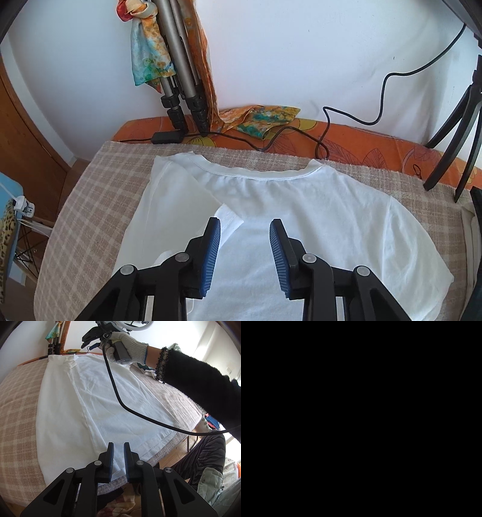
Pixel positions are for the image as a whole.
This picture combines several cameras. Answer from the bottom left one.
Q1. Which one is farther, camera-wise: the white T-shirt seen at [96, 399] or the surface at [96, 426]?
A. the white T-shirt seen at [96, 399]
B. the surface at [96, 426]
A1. A

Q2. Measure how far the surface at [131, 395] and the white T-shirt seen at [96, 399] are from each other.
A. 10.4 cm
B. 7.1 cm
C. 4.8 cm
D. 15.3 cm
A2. A

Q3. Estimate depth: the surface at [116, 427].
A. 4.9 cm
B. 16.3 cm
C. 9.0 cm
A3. B

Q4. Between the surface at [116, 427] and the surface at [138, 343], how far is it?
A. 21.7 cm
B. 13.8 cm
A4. A

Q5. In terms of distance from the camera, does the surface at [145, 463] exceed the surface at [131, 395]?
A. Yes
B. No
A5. B

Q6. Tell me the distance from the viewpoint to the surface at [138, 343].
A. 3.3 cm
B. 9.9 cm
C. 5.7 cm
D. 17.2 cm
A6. D

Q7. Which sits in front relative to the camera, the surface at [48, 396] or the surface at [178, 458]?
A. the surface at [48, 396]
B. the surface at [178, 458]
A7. A

